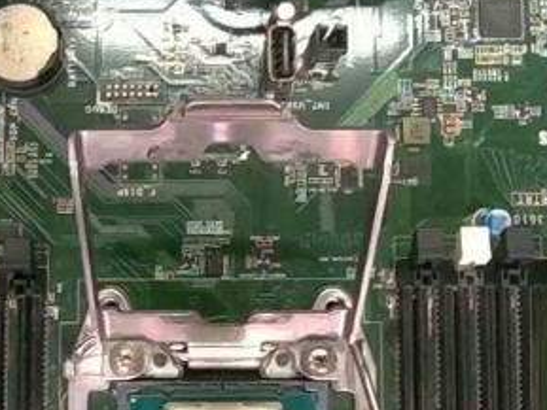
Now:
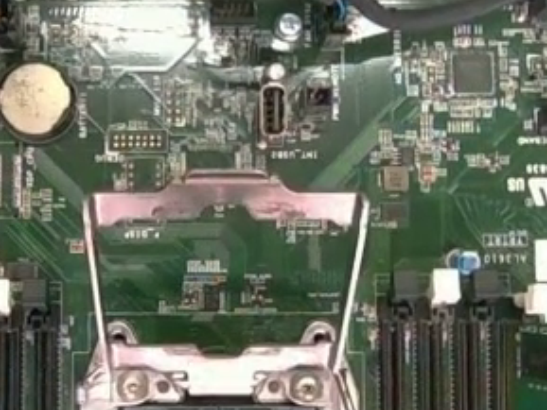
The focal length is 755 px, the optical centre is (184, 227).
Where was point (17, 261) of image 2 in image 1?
[0, 222]
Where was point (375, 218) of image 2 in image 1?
[394, 173]
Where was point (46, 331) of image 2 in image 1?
[30, 297]
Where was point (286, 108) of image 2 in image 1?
[297, 51]
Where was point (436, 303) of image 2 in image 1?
[463, 264]
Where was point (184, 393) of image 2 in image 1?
[183, 367]
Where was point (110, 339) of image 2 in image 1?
[101, 306]
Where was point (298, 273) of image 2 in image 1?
[309, 235]
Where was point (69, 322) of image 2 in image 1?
[56, 289]
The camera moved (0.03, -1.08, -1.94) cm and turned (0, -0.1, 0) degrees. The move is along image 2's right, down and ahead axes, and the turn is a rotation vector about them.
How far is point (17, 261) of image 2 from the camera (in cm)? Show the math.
Same point in image 1: (0, 222)
Lens distortion: small
With the camera's turn undone = (0, 222) rotated by (0, 0.1, 0) degrees = (1, 222)
Parallax in y = 222 − 261 = -39 px
Pixels from centre = 222 − 227 = -5 px
Depth = (focal length × move down − pixels from centre × move ahead) / parallax = (755 × (-1.08) − (-5) × (-1.94)) / (-39) = (-815.4 − 9.7) / (-39) = -825.1 / (-39) = 21.2 cm
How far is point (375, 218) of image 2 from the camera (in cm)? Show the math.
Same point in image 1: (394, 173)
Lens distortion: small
With the camera's turn undone = (394, 173) rotated by (0, 0.1, 0) degrees = (395, 173)
Parallax in y = 173 − 218 = -45 px
Pixels from centre = 173 − 227 = -54 px
Depth = (focal length × move down − pixels from centre × move ahead) / parallax = (755 × (-1.08) − (-54) × (-1.94)) / (-45) = (-815.4 − 104.76) / (-45) = -920.16 / (-45) = 20.4 cm
